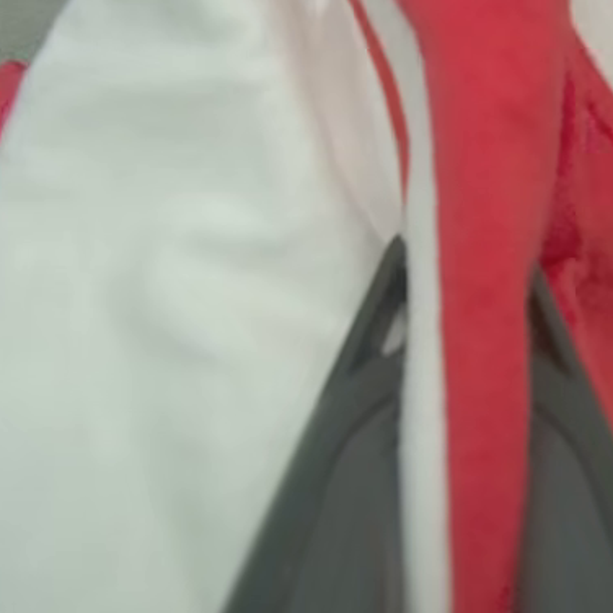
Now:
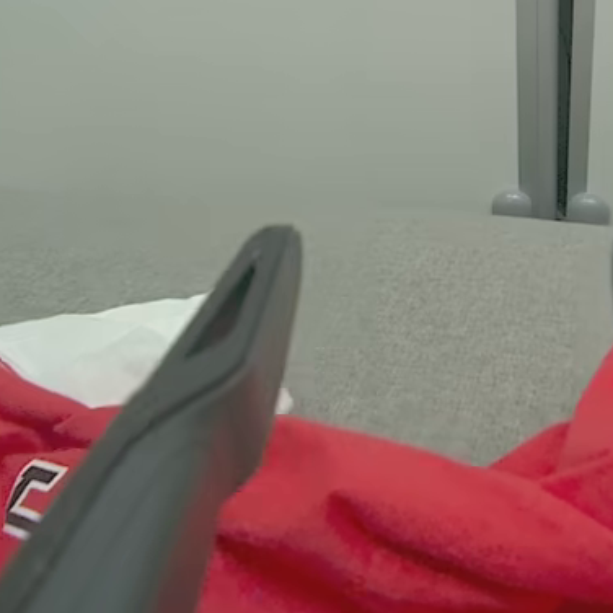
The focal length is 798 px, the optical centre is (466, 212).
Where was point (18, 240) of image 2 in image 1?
out of view
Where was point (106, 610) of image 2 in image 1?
on the gripper
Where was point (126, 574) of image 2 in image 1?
on the gripper
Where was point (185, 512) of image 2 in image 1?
on the gripper
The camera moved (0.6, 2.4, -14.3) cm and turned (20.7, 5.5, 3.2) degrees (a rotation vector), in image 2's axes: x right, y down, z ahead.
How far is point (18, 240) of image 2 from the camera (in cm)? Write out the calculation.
Same point in image 1: out of view, so can't triangulate
Estimated depth ≈ 43.2 cm
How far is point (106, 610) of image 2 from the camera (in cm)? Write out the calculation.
Same point in image 1: it moves with the camera, so can't triangulate
Estimated depth ≈ 5.9 cm
